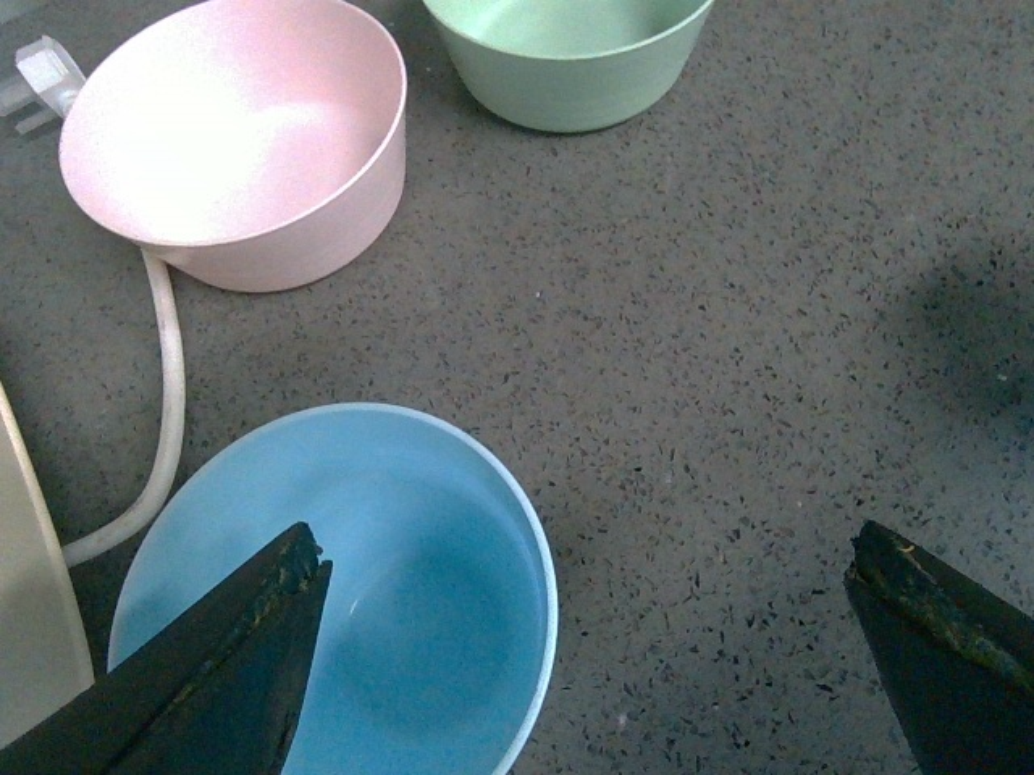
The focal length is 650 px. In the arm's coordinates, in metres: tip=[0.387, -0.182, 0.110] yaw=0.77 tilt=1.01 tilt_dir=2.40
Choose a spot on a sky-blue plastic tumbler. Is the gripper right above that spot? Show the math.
Sky-blue plastic tumbler: at (422, 632)
Where the gripper would land: (569, 624)
Gap right in the picture ≈ -0.043 m
Gap up in the picture ≈ -0.003 m
Picture right, in the arm's axes = (cos(yaw), sin(yaw)) = (cos(0.77), sin(0.77)) = (0.718, 0.696)
Picture up, in the arm's axes = (-sin(yaw), cos(yaw)) = (-0.696, 0.718)
Move = gap right × picture right + gap up × picture up = -0.043 × (0.718, 0.696) + (-0.003) × (-0.696, 0.718) = (-0.029, -0.032) m
Goal = tip + move = (0.387, -0.182) + (-0.029, -0.032) = (0.358, -0.214) m
Distance to move = √((-0.029)² + (-0.032)²) = 0.043 m
Lined up (within 0.02 m)? 0.043 ≥ 0.02, so no
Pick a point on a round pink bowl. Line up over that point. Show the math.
Round pink bowl: at (244, 136)
Where the gripper would land: (569, 624)
Gap right in the picture ≈ -0.130 m
Gap up in the picture ≈ 0.192 m
Picture right, in the arm's axes = (cos(yaw), sin(yaw)) = (cos(0.77), sin(0.77)) = (0.718, 0.696)
Picture up, in the arm's axes = (-sin(yaw), cos(yaw)) = (-0.696, 0.718)
Move = gap right × picture right + gap up × picture up = -0.130 × (0.718, 0.696) + 0.192 × (-0.696, 0.718) = (-0.227, 0.047) m
Goal = tip + move = (0.387, -0.182) + (-0.227, 0.047) = (0.160, -0.135) m
Distance to move = √((-0.227)² + 0.047²) = 0.232 m
Lined up before the move (within 0.02 m)? 0.232 ≥ 0.02, so no
